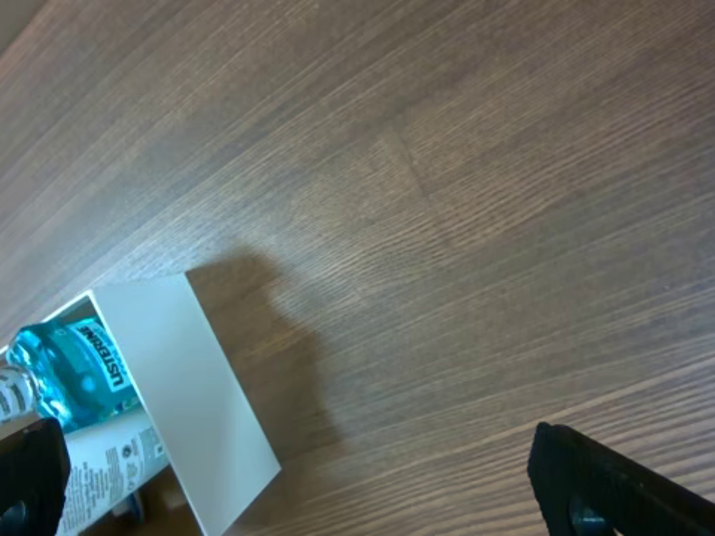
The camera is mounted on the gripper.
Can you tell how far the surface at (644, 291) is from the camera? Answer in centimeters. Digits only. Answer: 30.7
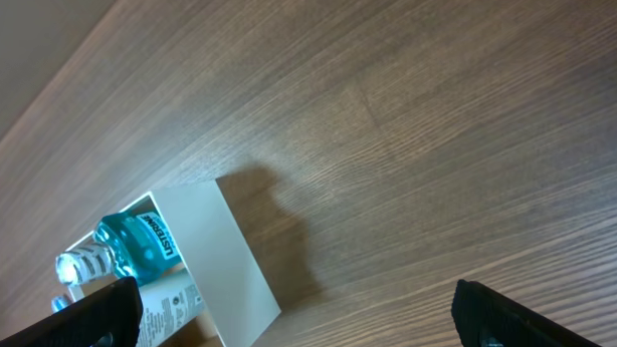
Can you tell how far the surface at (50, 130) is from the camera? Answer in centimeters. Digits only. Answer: 52.4
